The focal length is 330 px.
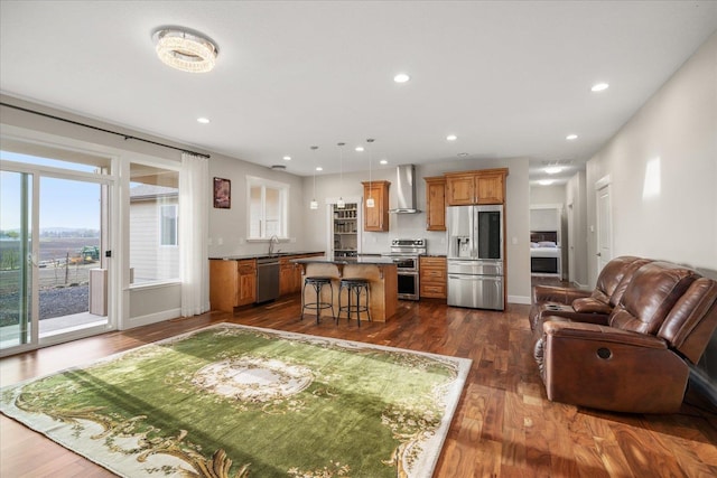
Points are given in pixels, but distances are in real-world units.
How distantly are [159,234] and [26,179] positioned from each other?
1.73 metres

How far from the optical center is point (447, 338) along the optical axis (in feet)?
13.9

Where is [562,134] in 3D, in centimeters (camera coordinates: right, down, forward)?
(312, -159, 504)

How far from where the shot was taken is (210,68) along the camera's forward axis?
2.72 metres

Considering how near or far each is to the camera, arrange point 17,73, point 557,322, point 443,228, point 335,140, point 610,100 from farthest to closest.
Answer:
point 443,228 → point 335,140 → point 610,100 → point 17,73 → point 557,322

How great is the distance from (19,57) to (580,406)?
17.8ft

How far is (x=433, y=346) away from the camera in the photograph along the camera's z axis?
392cm

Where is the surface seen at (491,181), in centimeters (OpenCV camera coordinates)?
(243, -105, 604)

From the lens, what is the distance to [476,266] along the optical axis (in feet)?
19.6

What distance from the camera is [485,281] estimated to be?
5902 millimetres

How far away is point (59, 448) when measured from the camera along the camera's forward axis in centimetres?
205

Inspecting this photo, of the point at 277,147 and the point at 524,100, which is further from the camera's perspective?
the point at 277,147

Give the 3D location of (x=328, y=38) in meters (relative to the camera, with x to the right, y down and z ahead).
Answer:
(-0.23, -1.57, 2.57)

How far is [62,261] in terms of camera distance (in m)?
4.22

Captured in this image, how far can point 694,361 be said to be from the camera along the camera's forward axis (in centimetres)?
221

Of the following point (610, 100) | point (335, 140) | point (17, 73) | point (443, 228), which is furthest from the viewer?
point (443, 228)

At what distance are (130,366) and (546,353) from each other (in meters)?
3.84

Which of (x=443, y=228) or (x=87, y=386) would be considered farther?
(x=443, y=228)

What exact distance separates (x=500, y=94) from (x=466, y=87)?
1.49ft

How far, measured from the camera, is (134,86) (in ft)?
11.1

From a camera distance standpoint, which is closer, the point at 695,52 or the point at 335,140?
the point at 695,52

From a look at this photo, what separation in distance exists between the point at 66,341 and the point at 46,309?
48 cm

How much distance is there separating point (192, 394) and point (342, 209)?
590 cm
